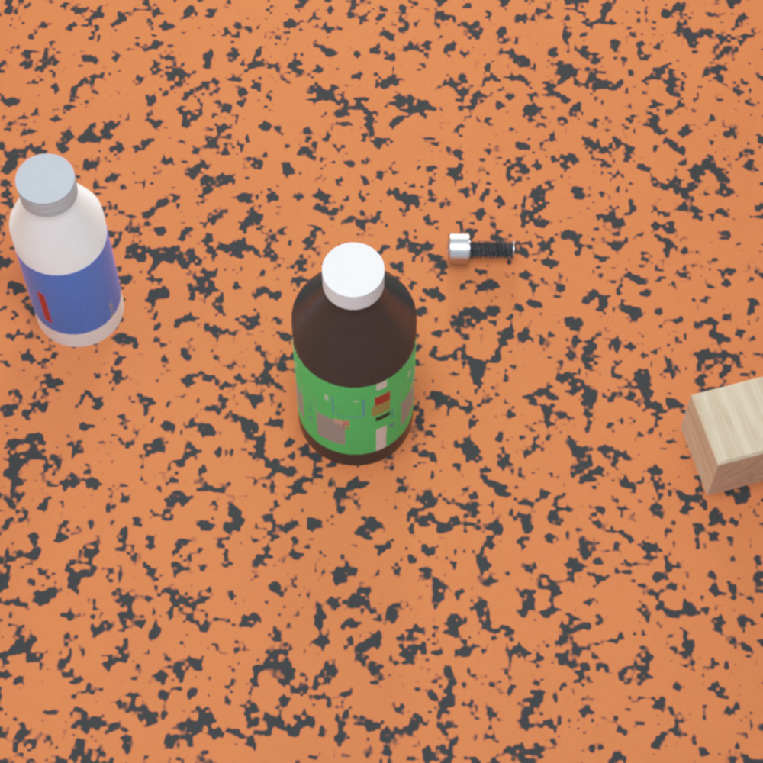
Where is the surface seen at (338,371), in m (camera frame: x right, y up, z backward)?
(-0.021, 0.005, -1.003)

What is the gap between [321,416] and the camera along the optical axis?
1.059m

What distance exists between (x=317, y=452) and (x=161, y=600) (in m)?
0.118

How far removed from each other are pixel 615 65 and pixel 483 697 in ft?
1.331

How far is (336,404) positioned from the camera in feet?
3.403

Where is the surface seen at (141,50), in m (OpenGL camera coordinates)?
(-0.145, 0.200, -1.226)

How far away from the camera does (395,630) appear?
1.061 metres

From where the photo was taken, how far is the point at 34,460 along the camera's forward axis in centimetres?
110.4

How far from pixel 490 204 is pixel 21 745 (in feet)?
1.337

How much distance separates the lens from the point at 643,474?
1101 mm

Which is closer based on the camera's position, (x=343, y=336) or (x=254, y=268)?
(x=343, y=336)

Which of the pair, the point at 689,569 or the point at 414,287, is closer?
the point at 689,569

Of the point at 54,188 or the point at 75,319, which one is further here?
the point at 75,319

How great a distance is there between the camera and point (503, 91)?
1.214 metres

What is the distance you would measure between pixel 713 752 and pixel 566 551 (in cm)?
13.1

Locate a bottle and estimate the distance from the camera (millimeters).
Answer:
[65,253], 1048 millimeters

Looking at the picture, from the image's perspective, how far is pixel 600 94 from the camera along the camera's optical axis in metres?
1.213

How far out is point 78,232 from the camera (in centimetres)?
104.4
